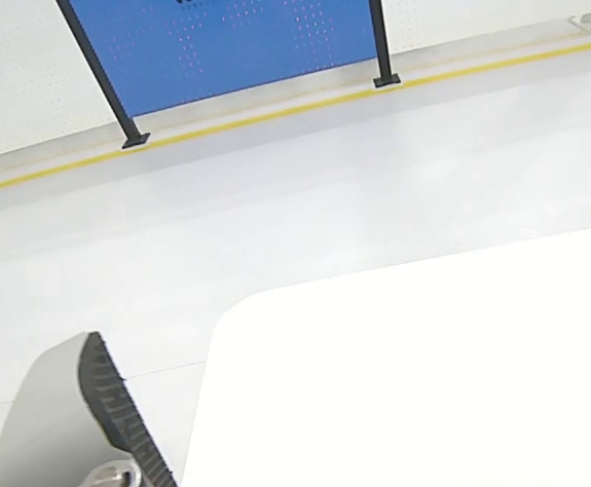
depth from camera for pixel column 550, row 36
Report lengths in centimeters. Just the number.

277.3

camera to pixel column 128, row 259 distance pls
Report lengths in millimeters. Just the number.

2055

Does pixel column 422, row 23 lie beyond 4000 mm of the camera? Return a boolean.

False

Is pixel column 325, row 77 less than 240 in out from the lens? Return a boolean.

True

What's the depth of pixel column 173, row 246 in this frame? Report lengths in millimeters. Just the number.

2046

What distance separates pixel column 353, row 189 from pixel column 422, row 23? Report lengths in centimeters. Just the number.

124.4

